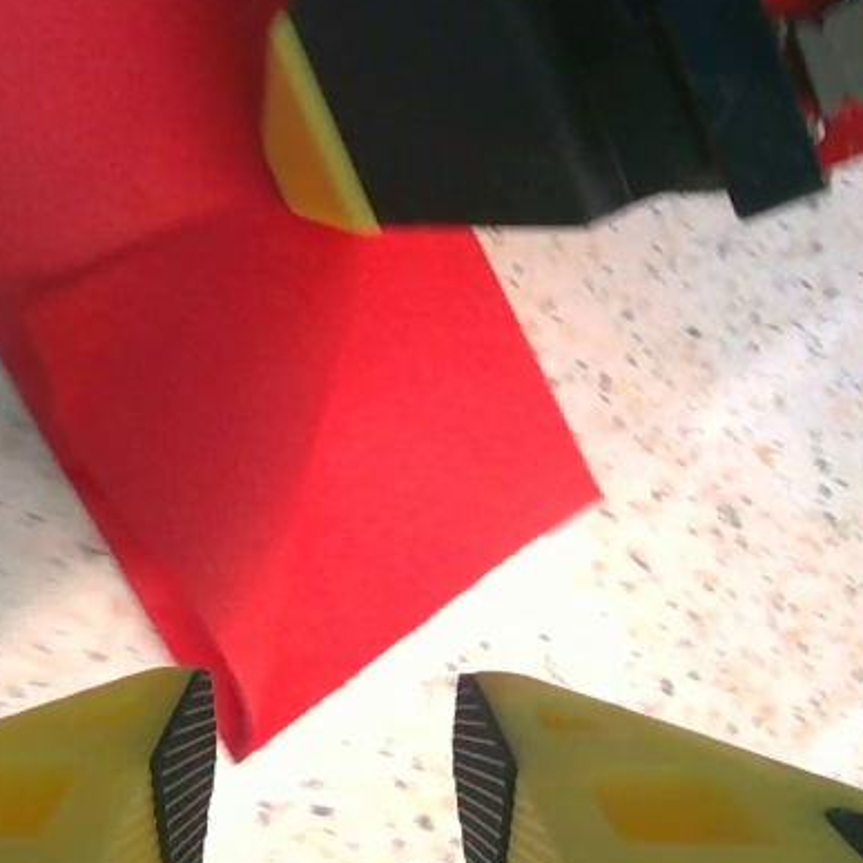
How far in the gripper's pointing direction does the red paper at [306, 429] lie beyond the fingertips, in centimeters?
8.1 centimeters
